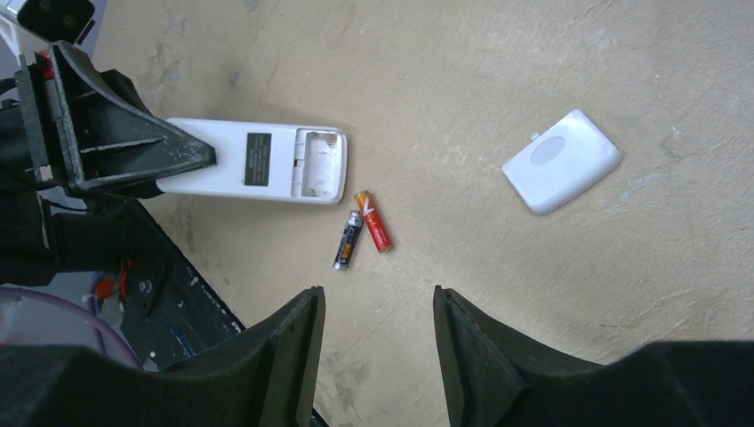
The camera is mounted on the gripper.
- how far forward must the claw go to be level with the white battery cover near (561,160)
- 74 mm
- quick check: the white battery cover near (561,160) left or right of the tool tip
- right
